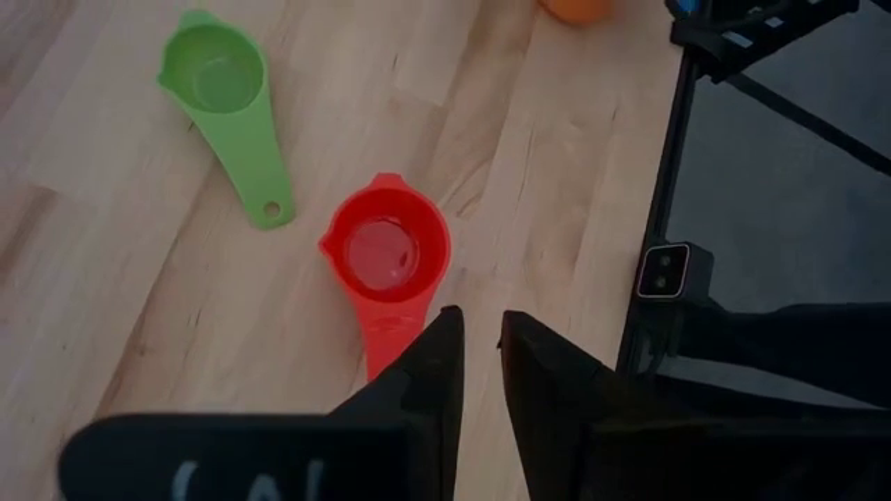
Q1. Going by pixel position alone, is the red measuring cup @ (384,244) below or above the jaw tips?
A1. The red measuring cup @ (384,244) appears above the jaw tips in the shot.

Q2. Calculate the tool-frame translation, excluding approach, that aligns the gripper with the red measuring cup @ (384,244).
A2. Shift 5.5 centimeters to the left and 4.6 centimeters down.

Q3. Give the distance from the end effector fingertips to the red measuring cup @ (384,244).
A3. Something like 21.8 centimeters.

